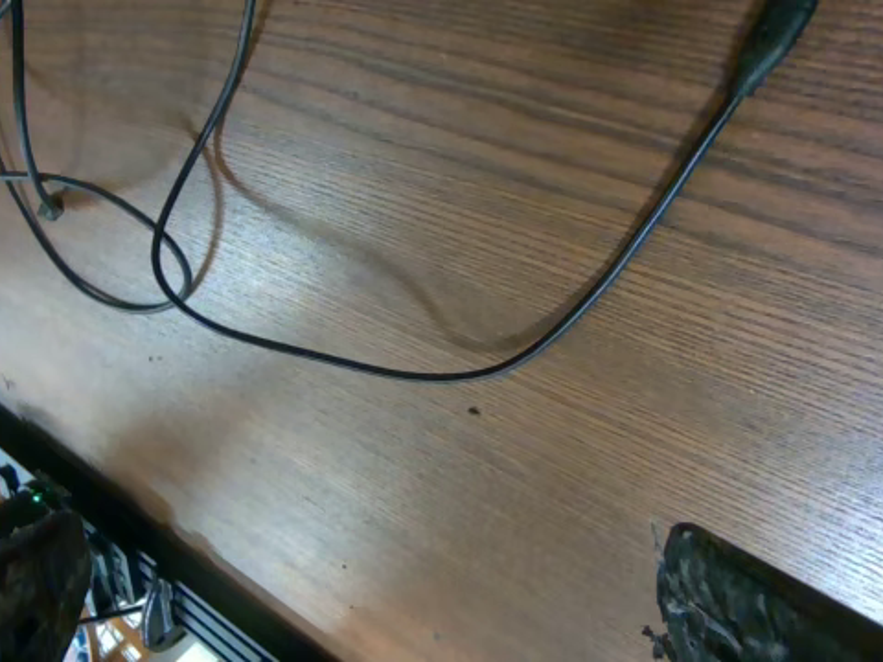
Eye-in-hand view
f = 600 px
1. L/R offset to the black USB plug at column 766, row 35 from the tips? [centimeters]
Right: 9.0 cm
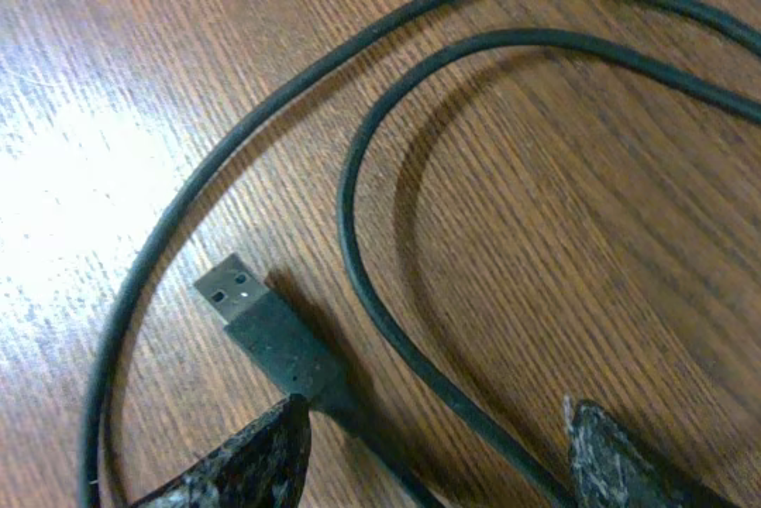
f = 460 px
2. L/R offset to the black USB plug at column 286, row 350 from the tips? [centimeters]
Left: 3.6 cm
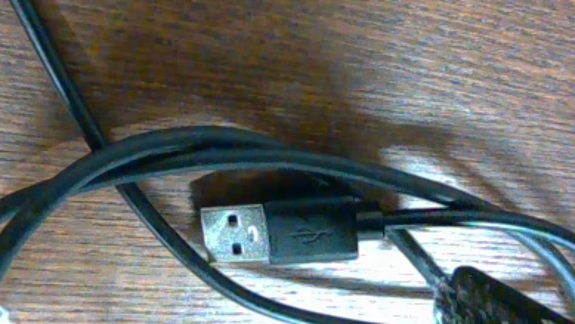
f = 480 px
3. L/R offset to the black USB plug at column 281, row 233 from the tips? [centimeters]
Right: 1.2 cm
